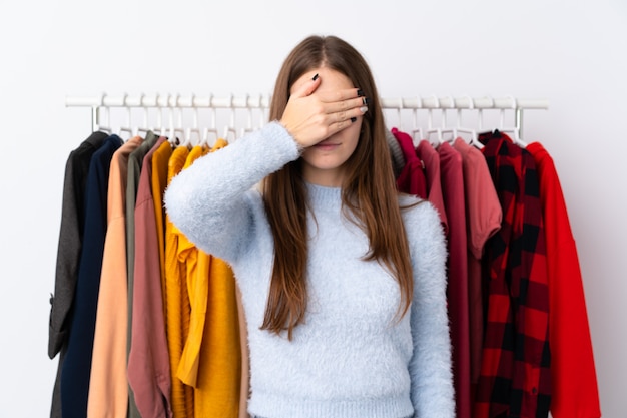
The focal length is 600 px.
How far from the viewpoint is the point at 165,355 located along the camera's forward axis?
1546mm

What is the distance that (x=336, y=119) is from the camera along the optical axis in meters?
1.18

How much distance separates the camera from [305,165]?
1.33m

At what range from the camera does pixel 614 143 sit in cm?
238

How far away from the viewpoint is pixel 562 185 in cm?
239

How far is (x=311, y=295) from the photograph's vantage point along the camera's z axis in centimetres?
122

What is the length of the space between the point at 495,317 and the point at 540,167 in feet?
1.42

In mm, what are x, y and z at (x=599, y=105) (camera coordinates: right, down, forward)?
(1125, -406, 2367)

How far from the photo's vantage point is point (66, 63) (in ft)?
7.52

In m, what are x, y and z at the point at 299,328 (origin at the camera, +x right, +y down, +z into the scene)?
(-0.03, 0.24, 1.21)

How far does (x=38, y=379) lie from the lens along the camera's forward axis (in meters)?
2.35

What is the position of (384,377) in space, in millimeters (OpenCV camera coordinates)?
(141, 337, 1205)

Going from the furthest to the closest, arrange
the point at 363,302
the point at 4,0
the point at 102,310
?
the point at 4,0, the point at 102,310, the point at 363,302

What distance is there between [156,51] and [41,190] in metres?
0.70

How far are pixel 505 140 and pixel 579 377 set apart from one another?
0.67 meters

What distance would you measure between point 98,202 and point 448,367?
0.96 metres

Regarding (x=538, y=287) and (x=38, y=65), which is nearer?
(x=538, y=287)

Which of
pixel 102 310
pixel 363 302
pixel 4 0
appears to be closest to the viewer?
pixel 363 302

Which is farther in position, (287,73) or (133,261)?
(133,261)

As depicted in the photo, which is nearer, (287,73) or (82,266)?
(287,73)

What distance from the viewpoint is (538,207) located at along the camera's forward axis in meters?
1.61

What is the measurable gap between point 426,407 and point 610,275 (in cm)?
148

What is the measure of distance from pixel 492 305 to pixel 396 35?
3.77 feet
